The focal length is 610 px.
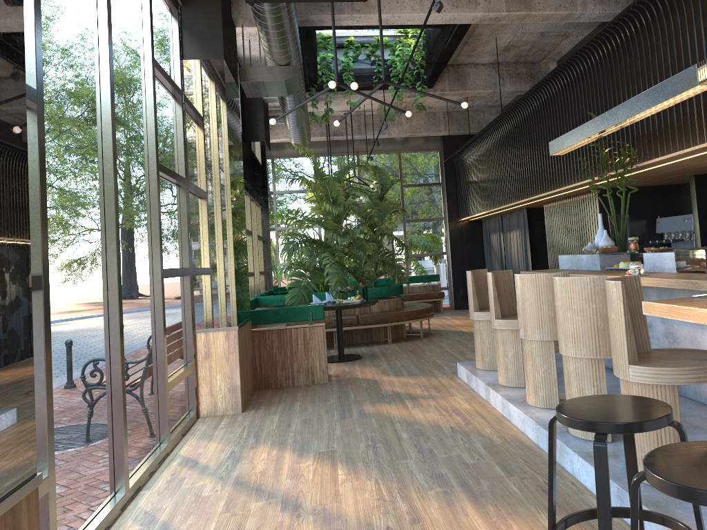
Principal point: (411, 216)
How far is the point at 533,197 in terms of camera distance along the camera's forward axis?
29.8 feet

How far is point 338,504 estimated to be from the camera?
3.31 meters

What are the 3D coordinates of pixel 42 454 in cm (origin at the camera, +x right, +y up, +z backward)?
(-156, -101, -259)

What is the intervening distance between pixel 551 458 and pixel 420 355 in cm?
573

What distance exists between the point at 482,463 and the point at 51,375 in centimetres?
245

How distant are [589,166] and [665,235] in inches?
66.3

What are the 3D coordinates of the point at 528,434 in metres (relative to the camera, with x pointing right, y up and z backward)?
(0.81, -1.51, -4.24)

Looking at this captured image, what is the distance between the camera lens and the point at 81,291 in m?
3.20

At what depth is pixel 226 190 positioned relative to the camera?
5668 millimetres

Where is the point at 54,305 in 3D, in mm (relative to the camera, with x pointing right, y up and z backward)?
(-1677, -420, -2880)

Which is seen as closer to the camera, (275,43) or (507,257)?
(275,43)

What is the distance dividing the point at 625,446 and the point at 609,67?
16.3 ft

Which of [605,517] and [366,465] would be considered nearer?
[605,517]

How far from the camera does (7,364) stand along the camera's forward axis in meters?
1.59

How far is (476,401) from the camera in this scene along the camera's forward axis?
537 cm

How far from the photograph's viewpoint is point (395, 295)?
9.88m

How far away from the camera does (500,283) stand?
5569 mm

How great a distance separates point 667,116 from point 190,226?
445 cm

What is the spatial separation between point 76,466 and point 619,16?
570cm

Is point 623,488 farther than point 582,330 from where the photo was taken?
No

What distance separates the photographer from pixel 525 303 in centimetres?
450

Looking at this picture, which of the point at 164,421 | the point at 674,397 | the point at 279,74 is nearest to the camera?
the point at 674,397

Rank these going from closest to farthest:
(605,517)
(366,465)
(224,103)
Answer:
1. (605,517)
2. (366,465)
3. (224,103)
